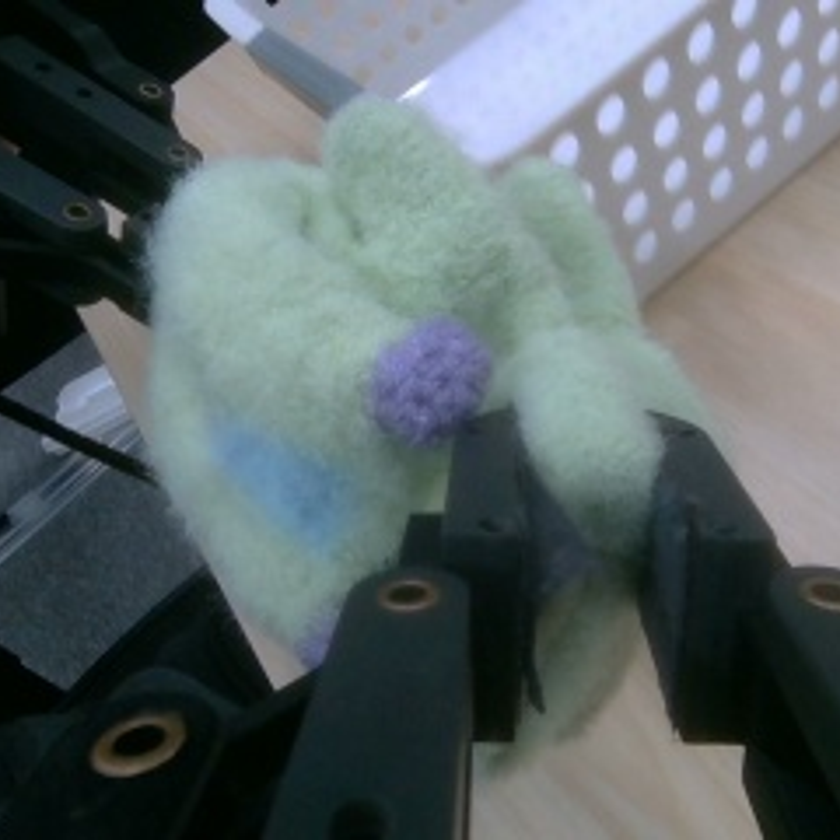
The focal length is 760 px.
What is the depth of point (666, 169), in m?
0.206
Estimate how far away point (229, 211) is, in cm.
9.5
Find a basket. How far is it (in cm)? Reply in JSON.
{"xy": [677, 96], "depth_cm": 19.0}
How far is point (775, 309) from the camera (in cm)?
21.9
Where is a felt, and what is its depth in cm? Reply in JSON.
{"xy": [393, 288], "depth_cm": 9.5}
